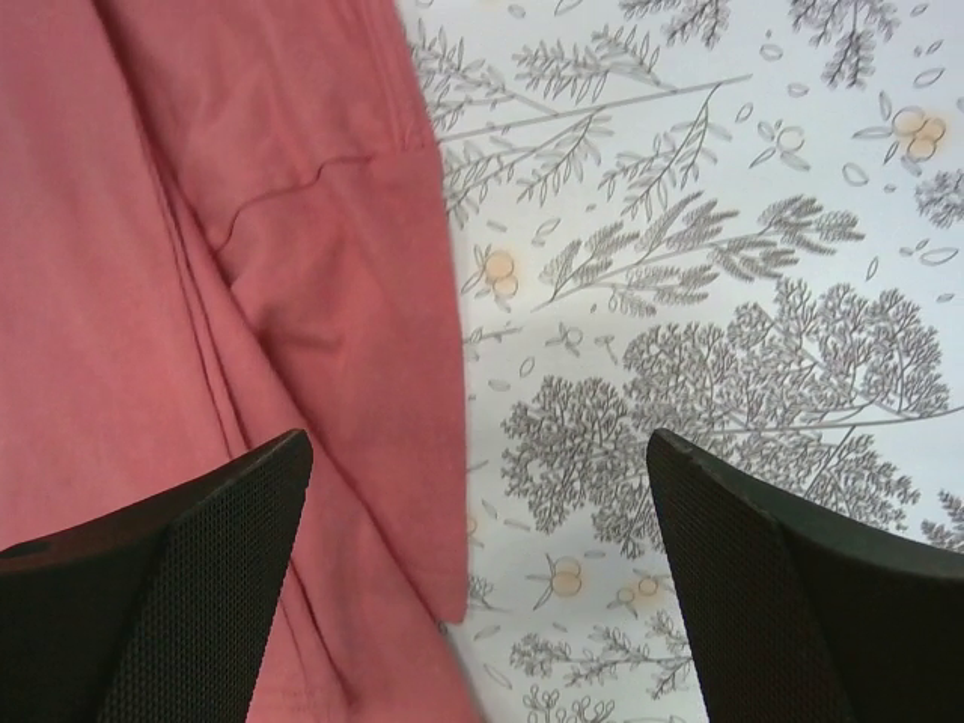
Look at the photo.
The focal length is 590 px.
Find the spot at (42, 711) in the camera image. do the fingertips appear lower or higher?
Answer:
higher
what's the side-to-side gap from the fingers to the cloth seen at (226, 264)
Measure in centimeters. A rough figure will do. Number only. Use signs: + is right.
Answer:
-9
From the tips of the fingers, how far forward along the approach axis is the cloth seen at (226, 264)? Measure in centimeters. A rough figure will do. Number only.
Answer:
9
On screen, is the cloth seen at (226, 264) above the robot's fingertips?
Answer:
yes
